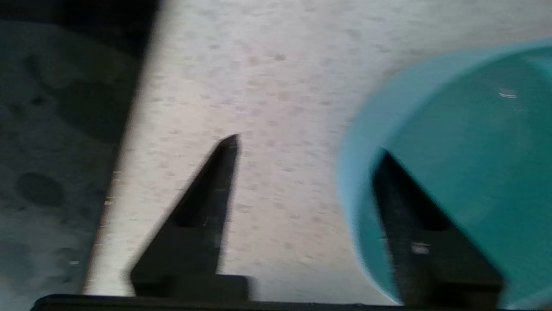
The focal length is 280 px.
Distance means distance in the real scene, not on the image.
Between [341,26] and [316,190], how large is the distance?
0.076 m

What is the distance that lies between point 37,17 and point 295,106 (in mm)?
104

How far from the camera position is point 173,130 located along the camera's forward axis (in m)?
0.124

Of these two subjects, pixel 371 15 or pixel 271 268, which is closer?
pixel 371 15

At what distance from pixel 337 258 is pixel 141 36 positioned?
0.142 metres

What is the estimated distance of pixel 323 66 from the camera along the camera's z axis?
12.1 cm

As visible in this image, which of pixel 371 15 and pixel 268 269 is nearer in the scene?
pixel 371 15

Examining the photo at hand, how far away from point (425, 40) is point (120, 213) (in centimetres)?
16.0

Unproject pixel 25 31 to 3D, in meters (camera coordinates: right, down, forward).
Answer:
(-0.097, -0.049, 0.107)

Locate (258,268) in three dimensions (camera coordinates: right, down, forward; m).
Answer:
(-0.011, 0.058, 0.151)

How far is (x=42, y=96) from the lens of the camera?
127mm

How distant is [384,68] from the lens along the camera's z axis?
0.125m

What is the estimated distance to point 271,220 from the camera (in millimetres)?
146

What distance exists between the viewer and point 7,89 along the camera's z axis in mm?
117

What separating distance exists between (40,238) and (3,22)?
125 millimetres

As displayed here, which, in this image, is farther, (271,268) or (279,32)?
(271,268)

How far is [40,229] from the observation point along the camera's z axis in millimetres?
166

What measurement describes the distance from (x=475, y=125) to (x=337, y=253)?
0.092 meters

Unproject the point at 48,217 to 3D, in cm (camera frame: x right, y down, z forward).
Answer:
(-13.5, 3.4, 16.2)

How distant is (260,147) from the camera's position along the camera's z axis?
13.2 centimetres

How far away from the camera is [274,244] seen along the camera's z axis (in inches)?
5.88
